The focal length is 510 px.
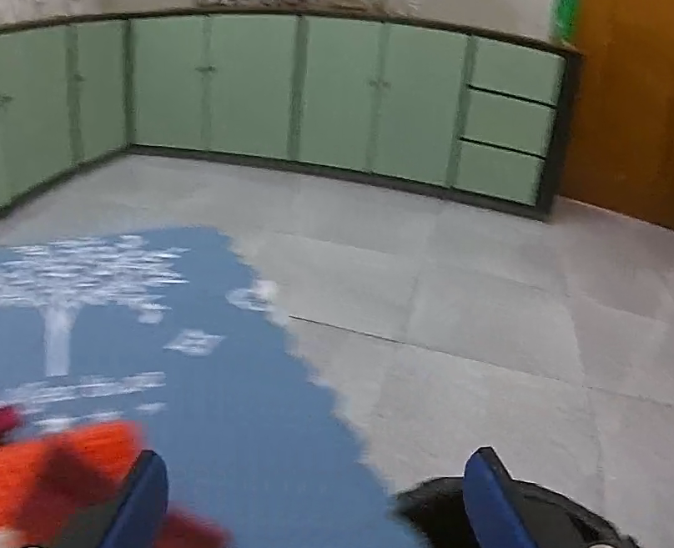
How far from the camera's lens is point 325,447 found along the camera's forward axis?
10.47 inches

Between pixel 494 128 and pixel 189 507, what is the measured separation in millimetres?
2066

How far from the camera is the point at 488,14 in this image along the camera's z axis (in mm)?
2249

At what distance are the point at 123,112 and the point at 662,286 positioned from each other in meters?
2.608

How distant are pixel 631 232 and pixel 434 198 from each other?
1.017 metres

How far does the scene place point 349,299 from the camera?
1392mm

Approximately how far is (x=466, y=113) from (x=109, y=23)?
171.3 cm

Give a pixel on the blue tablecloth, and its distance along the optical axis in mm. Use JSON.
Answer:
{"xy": [166, 354], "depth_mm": 319}

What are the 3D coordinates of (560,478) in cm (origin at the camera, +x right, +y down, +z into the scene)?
(44.1, 38.9, 87.3)

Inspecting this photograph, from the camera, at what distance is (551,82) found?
1.856 m

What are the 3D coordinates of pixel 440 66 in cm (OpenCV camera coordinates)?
(42.8, -86.3, 196.6)

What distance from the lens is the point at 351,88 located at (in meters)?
2.111

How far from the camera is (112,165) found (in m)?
2.318

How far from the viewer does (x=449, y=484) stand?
49.2 centimetres

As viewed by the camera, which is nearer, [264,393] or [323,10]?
[264,393]

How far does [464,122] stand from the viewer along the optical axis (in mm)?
2037

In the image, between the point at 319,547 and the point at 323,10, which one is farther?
the point at 323,10

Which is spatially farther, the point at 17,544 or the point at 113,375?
the point at 113,375
